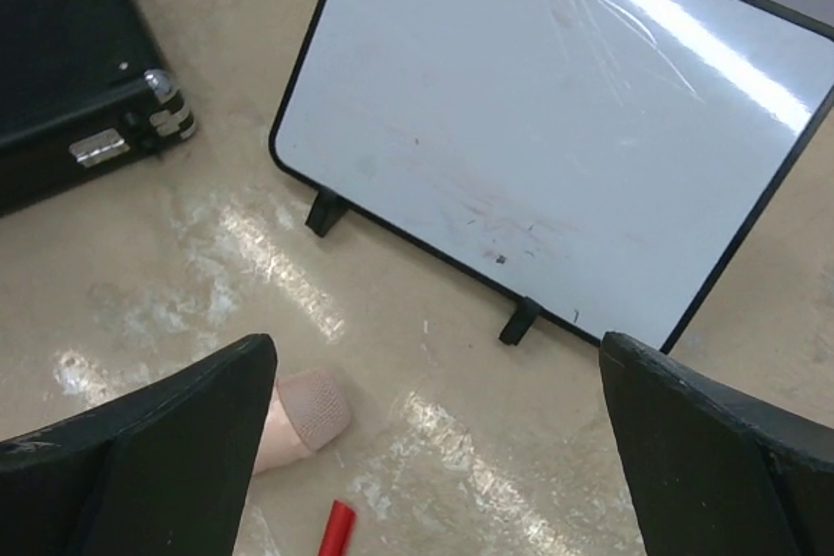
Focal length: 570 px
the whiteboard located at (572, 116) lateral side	Right
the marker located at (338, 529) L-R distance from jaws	5.7cm left
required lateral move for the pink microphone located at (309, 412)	Left
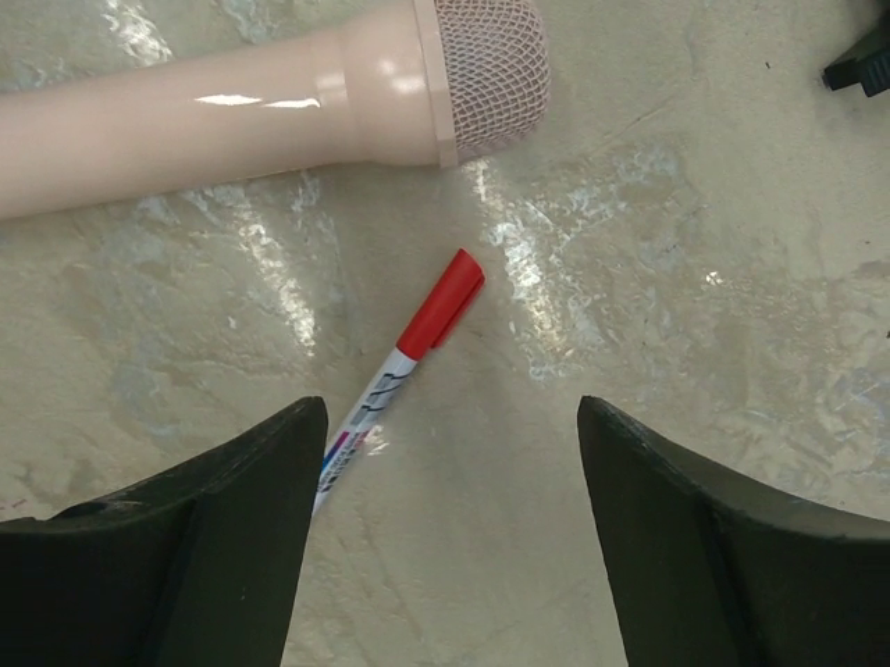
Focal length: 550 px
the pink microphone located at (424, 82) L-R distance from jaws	0.7cm left
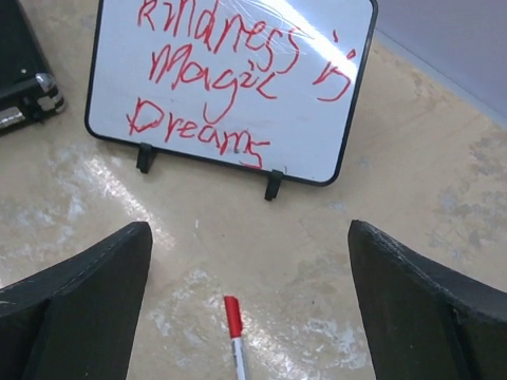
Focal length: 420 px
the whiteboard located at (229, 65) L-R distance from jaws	2.5cm left
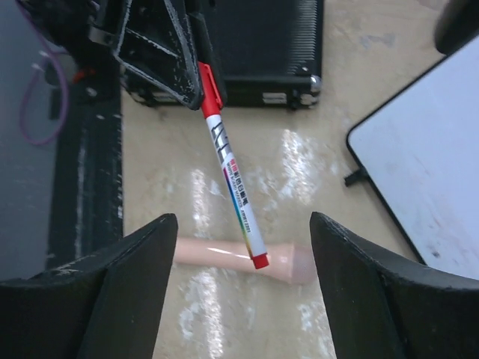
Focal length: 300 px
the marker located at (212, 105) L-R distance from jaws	2.0cm left
